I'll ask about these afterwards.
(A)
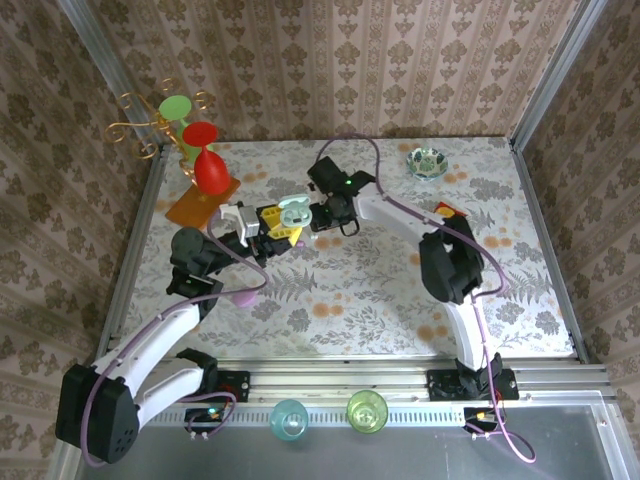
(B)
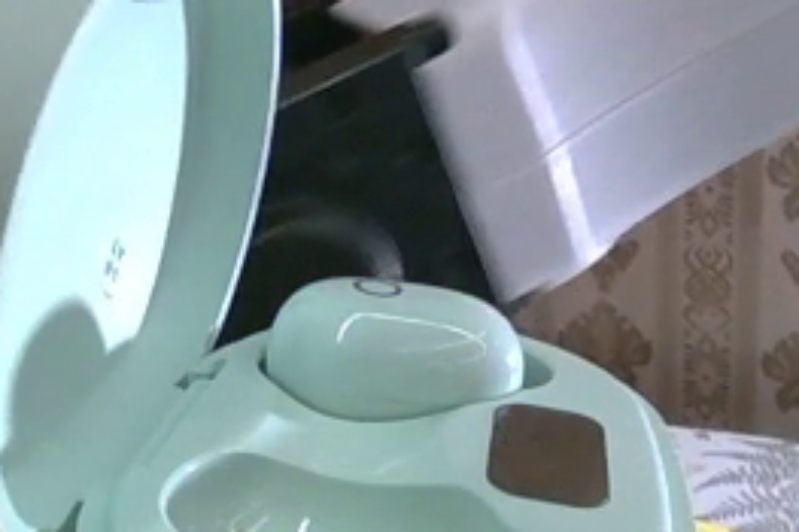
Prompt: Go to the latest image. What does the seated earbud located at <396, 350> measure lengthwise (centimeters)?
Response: I make the seated earbud located at <396, 350> about 2.1 cm.

